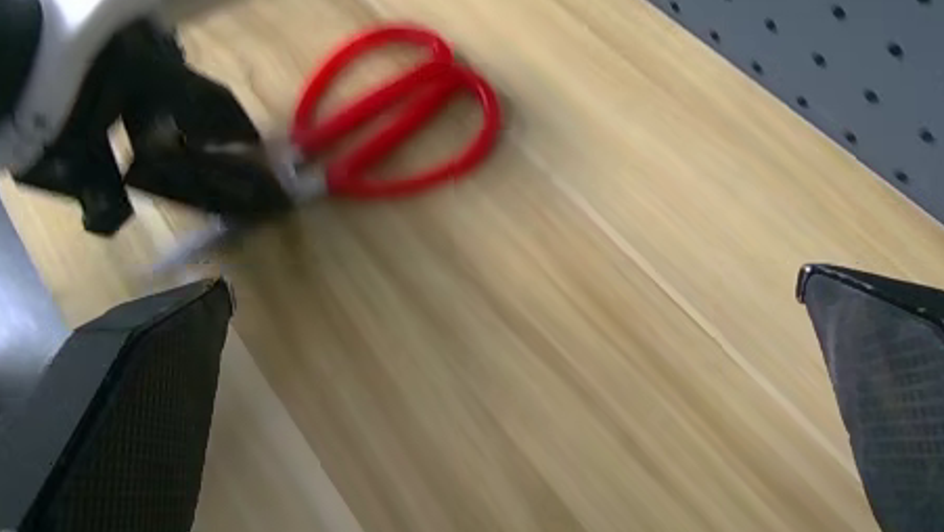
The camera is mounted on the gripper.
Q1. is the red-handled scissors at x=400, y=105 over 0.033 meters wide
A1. yep

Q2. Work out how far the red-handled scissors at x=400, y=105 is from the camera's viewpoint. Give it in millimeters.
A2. 367

